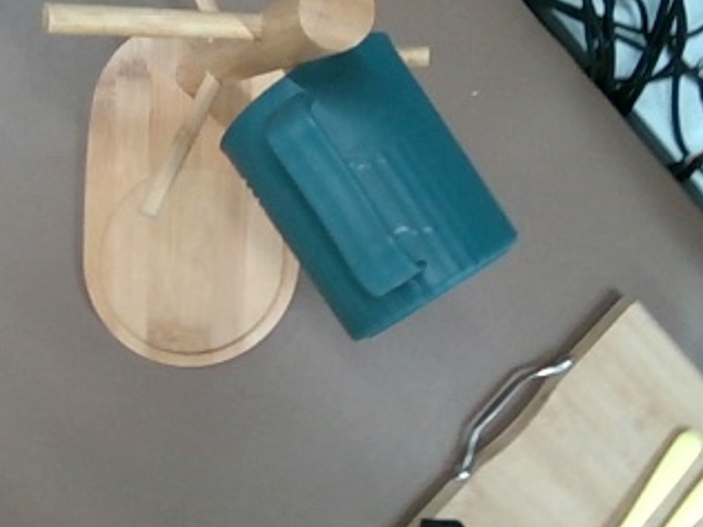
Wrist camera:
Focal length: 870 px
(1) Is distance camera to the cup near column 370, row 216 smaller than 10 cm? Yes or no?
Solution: no
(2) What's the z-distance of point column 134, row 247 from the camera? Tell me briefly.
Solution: 52.8 cm or so.
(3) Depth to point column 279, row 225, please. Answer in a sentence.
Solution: It's roughly 33.4 cm from the lens.
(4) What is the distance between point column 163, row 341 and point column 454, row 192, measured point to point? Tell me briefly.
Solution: ~28.2 cm
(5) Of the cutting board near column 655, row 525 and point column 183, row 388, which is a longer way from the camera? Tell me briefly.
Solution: the cutting board near column 655, row 525
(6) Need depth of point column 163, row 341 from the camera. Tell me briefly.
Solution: Around 54.3 cm.
